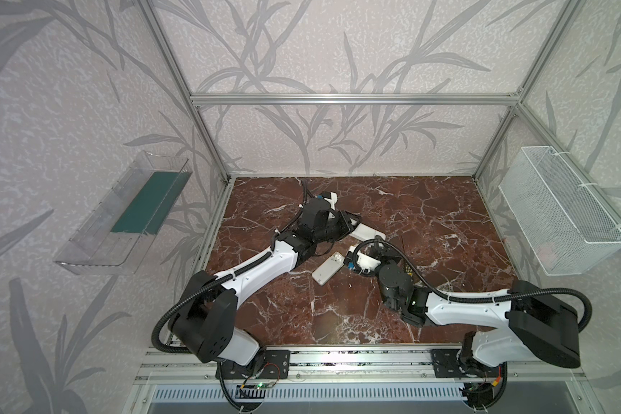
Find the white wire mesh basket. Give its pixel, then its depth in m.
(569, 231), 0.639 m
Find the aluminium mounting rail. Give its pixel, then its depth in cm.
(155, 367), 76.7 cm
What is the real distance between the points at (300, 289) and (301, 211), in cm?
37.7
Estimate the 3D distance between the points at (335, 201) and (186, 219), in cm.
59.8
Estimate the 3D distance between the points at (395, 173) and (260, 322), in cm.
86.5
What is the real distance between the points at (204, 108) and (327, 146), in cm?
50.3
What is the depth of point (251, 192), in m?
1.193
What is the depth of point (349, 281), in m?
0.925
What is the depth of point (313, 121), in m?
1.072
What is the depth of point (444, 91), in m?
0.979
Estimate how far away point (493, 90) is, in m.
0.977
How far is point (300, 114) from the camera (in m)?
1.046
